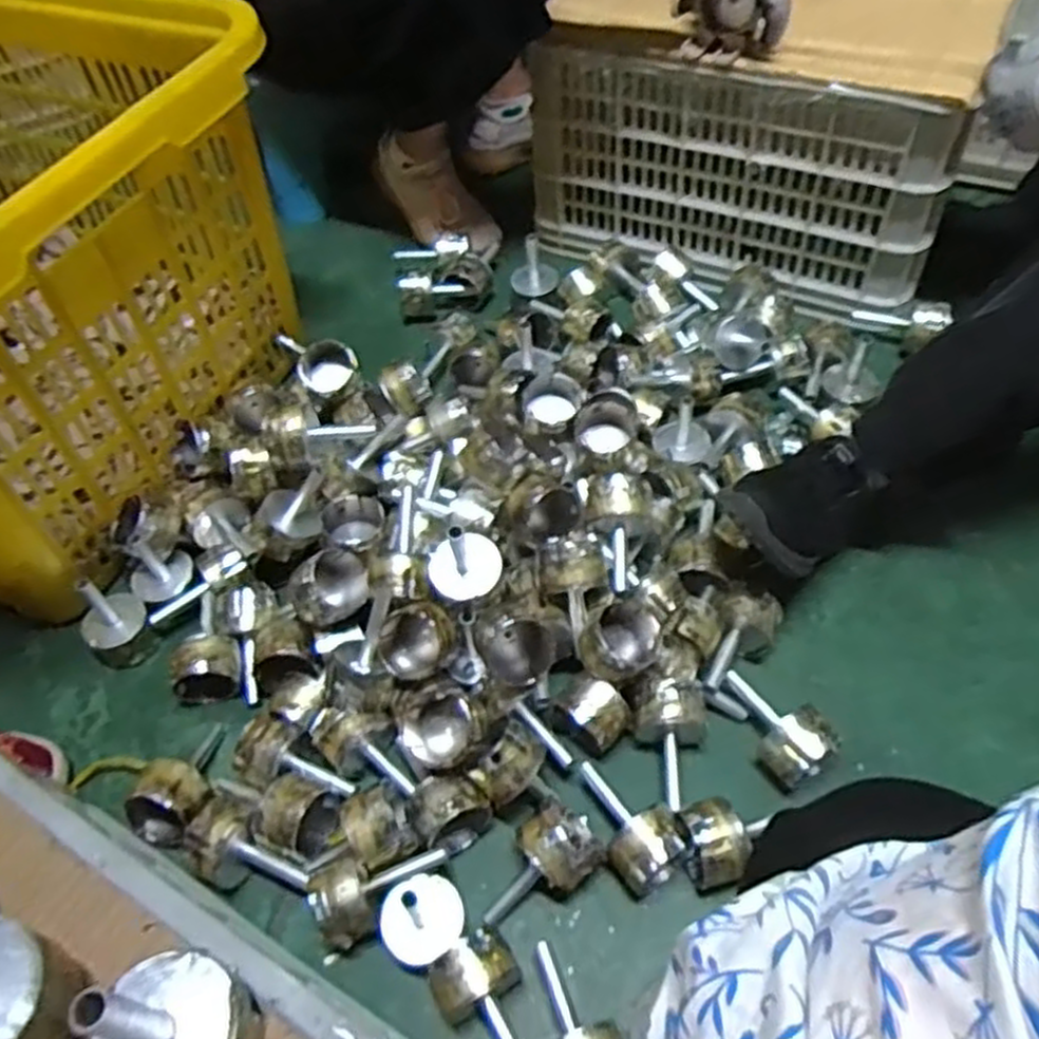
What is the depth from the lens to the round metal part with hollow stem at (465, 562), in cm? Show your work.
Edges: (426, 566), (503, 566)
Real span across the line of sight ~ 6.4 cm
Apparent span = 503 - 426 = 77 px
Focal length ~ 840 px
Distance = focal length * real span / apparent span = 840 * 6.4 / 77 = 69.8 cm
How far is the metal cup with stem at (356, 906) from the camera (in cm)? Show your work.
Edges: (323, 938), (446, 849)
Real span across the line of sight ~ 12.1 cm
Apparent span = sqrt((446 - 323)**2 + (938 - 849)**2) = 152 px
Distance = focal length * real span / apparent span = 840 * 12.1 / 152 = 66.9 cm
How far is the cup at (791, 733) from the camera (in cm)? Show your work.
Edges: (731, 669), (818, 773)
Real span across the line of sight ~ 11.8 cm
Apparent span = sqrt((818 - 731)**2 + (773 - 669)**2) = 136 px
Distance = focal length * real span / apparent span = 840 * 11.8 / 136 = 72.9 cm
